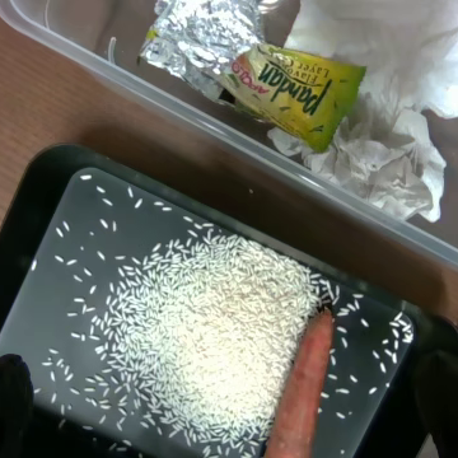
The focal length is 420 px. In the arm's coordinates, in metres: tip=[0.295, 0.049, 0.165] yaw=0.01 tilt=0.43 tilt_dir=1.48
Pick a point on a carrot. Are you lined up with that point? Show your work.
Carrot: at (295, 420)
Spot straight below the gripper: (207, 273)
Gap right in the image ≈ 0.054 m
Gap up in the image ≈ -0.087 m
Image right, in the arm's axes = (cos(yaw), sin(yaw)) = (cos(0.01), sin(0.01)) = (1.000, 0.010)
Image up, in the arm's axes = (-sin(yaw), cos(yaw)) = (-0.010, 1.000)
Move = gap right * image right + gap up * image up = 0.054 * (1.000, 0.010) + (-0.087) * (-0.010, 1.000) = (0.055, -0.086) m
Goal = tip + move = (0.295, 0.049) + (0.055, -0.086) = (0.350, -0.037) m
Distance to move = sqrt(0.055^2 + (-0.086)^2) = 0.102 m
Lined up (within 0.02 m)? 0.102 >= 0.02, so no
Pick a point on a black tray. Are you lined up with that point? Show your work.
Black tray: at (27, 290)
Spot straight below the gripper: (207, 273)
Gap right in the image ≈ -0.115 m
Gap up in the image ≈ -0.012 m
Image right, in the arm's axes = (cos(yaw), sin(yaw)) = (cos(0.01), sin(0.01)) = (1.000, 0.010)
Image up, in the arm's axes = (-sin(yaw), cos(yaw)) = (-0.010, 1.000)
Move = gap right * image right + gap up * image up = -0.115 * (1.000, 0.010) + (-0.012) * (-0.010, 1.000) = (-0.115, -0.013) m
Goal = tip + move = (0.295, 0.049) + (-0.115, -0.013) = (0.180, 0.036) m
Distance to move = sqrt((-0.115)^2 + (-0.013)^2) = 0.116 m
Lined up (within 0.02 m)? 0.116 >= 0.02, so no
